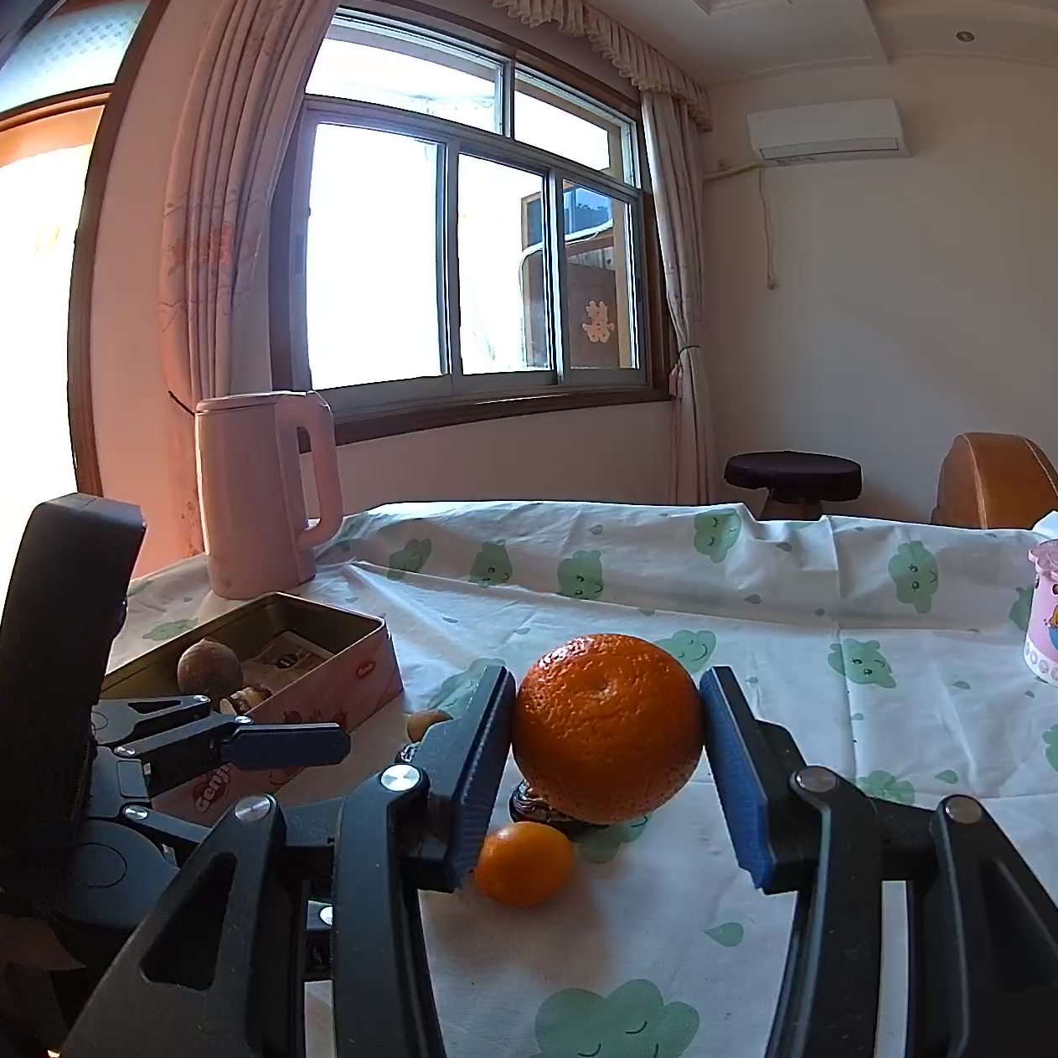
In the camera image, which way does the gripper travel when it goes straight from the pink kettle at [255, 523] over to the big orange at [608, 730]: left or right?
Right.

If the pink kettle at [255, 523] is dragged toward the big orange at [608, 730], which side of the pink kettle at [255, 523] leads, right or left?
Right.

